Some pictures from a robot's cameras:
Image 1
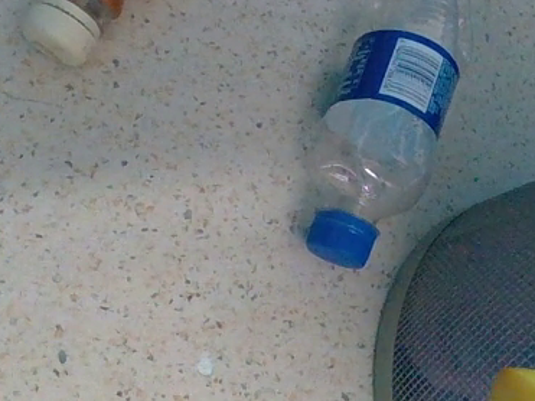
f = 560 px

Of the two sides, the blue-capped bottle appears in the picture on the right.
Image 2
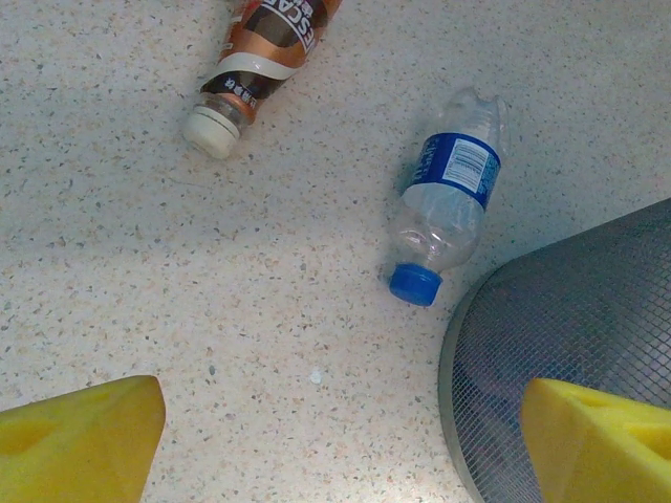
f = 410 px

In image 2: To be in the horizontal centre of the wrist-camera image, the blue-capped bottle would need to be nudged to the left.
